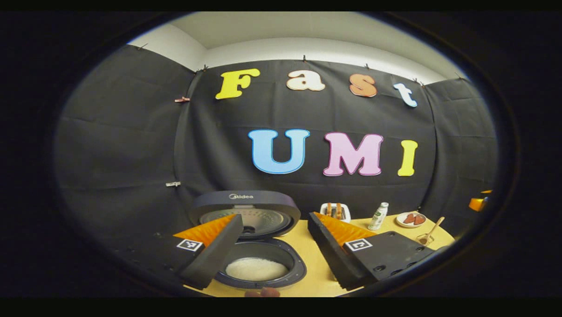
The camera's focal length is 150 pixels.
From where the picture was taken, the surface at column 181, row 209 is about 87.2 centimeters away.
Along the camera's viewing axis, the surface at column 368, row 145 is 73.8 centimeters out.
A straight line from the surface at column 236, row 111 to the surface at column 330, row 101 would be 55.9 centimeters long.
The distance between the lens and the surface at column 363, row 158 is 74.6 centimeters.
